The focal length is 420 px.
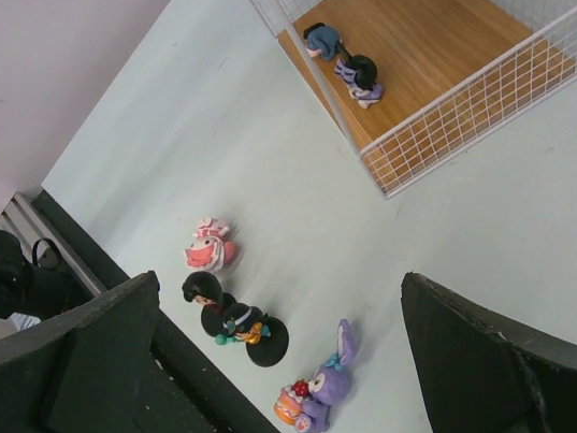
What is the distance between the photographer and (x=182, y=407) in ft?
1.345

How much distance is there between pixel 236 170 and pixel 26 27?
0.463 meters

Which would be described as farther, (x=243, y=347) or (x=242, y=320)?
(x=243, y=347)

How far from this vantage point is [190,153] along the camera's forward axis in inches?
22.25

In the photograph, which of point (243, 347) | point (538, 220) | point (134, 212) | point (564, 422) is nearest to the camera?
point (564, 422)

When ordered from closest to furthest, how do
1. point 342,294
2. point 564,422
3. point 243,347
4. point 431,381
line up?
point 564,422 < point 431,381 < point 342,294 < point 243,347

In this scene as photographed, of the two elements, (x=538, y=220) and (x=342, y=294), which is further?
(x=342, y=294)

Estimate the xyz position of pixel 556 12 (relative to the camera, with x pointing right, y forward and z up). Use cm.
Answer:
(23.4, 37.3, 17.9)

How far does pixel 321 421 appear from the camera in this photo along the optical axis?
0.324 meters

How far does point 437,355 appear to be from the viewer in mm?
113

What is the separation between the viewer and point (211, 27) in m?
0.664

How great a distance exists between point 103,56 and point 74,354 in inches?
31.81

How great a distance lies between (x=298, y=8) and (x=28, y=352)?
59.6 centimetres

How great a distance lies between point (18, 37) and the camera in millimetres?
668

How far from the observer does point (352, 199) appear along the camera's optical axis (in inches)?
16.37

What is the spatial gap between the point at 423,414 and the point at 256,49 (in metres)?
0.490

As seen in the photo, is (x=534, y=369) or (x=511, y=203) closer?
(x=534, y=369)

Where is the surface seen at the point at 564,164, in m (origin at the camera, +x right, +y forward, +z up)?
(0.220, 0.336, 0.041)

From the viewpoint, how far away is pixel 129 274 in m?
0.529

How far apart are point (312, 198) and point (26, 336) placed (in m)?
0.364

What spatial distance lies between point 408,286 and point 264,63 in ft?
1.596

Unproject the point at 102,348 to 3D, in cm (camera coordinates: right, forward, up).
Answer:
(-4.5, 10.0, -3.2)

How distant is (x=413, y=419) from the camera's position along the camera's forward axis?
12.29 inches
